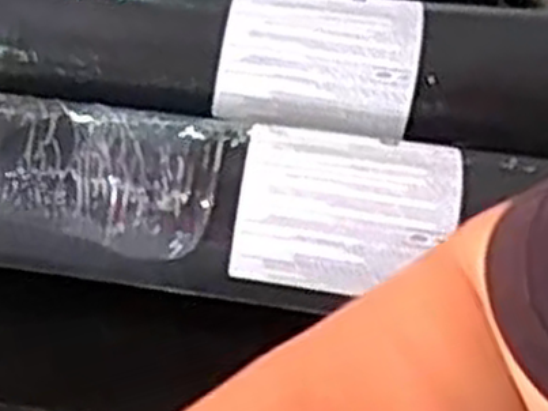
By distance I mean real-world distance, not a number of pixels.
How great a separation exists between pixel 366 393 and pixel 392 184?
17.7 centimetres

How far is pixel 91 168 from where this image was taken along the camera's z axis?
1.655 feet

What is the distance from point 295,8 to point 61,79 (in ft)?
0.43

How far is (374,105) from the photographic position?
0.56 m

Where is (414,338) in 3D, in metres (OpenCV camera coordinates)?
(0.045, 0.044, 0.355)

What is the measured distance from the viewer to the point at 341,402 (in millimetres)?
344

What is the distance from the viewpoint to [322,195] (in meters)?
0.50

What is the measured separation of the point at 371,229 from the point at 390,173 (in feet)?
0.09

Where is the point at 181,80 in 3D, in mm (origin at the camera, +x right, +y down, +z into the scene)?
(-50, -67, 561)

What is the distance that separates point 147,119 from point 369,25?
130 millimetres

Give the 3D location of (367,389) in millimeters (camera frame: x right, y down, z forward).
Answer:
(29, 59, 346)

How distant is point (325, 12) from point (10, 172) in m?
0.19

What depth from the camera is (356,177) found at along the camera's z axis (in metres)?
0.51

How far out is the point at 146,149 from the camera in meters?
0.51

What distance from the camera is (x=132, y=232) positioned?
0.51m

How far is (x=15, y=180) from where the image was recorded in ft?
1.65

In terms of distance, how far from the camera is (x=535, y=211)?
0.34 m
